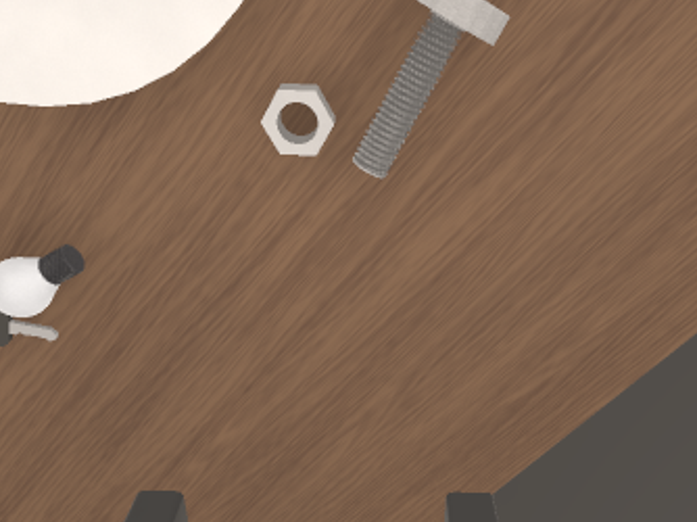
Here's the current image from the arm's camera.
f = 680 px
### If the gripper were to line up with the bulb, would it shift left or right?
left

### What about the bolt, within 50 cm of the jaw tips? (yes/no)
yes

### left or right of the gripper, the nut?
left

### Is the spot at pixel (119, 103) leftward or rightward of the gripper?
left

### Give the lateral move that would center the gripper on the spot at pixel (677, 130).
13.6 cm right

### Measure how far the nut sits above or below the gripper's centerline in the wrist view.
0.7 cm up

